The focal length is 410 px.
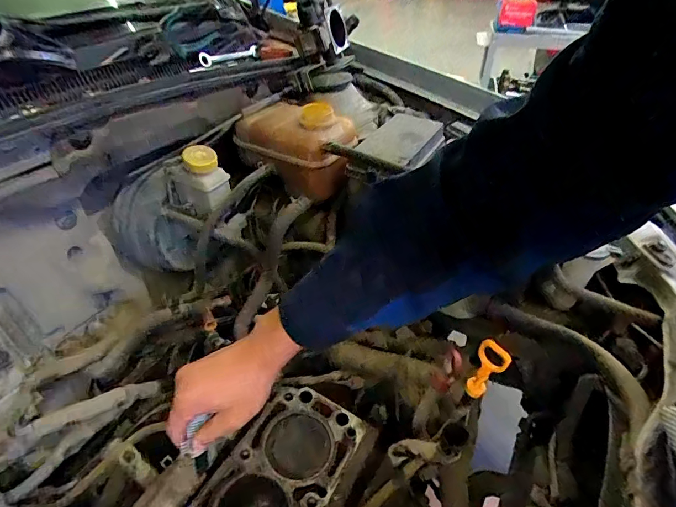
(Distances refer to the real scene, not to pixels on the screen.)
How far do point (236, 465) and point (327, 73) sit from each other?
70.7 cm

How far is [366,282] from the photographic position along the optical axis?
0.396 metres

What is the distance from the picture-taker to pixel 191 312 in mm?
637

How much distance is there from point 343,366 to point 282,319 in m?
0.252

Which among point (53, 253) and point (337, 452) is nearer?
point (337, 452)

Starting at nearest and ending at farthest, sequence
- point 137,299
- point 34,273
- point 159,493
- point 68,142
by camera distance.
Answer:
1. point 159,493
2. point 68,142
3. point 34,273
4. point 137,299

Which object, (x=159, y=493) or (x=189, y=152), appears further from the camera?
(x=189, y=152)

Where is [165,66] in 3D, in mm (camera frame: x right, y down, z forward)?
(-264, -287, 623)

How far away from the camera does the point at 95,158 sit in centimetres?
57.0

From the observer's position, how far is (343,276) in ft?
1.326

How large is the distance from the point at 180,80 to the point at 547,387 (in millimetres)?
872

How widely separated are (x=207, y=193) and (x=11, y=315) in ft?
1.067

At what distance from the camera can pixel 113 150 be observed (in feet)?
1.956

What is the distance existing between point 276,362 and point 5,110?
43.8 centimetres

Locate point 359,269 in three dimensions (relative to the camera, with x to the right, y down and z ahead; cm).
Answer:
(2.1, 1.6, 39.7)

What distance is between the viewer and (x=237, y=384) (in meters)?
0.399

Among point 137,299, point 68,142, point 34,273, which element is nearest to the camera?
point 68,142

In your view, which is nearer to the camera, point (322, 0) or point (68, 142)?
point (68, 142)

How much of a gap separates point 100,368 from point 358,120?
0.642m

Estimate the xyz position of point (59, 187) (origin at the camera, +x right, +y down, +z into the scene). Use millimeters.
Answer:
(-374, -89, 547)

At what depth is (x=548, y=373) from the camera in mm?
820

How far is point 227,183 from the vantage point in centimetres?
65.3

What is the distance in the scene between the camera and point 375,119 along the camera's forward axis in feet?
2.754
